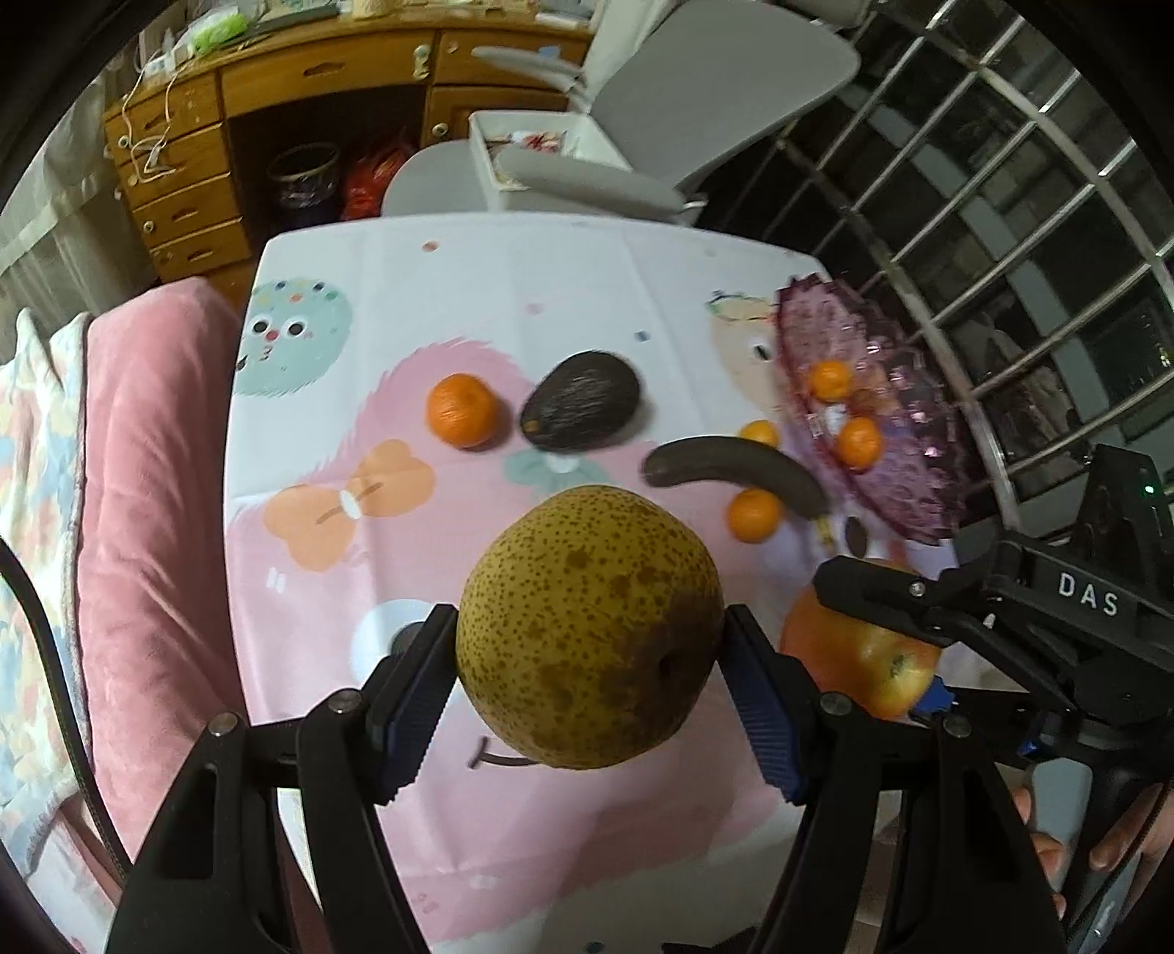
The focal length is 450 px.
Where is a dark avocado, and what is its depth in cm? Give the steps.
Pixel: (588, 398)
Edge pixels: (539, 448), (625, 361)
Size in pixels = √((625 - 539)² + (448 - 361)²) = 122 px
Actual size ≈ 7.5 cm
Depth = focal length · actual size / size in pixels = 450 · 7.5 / 122 = 27.7 cm
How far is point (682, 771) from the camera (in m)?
0.246
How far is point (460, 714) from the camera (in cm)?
22.5
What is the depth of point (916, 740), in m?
0.061
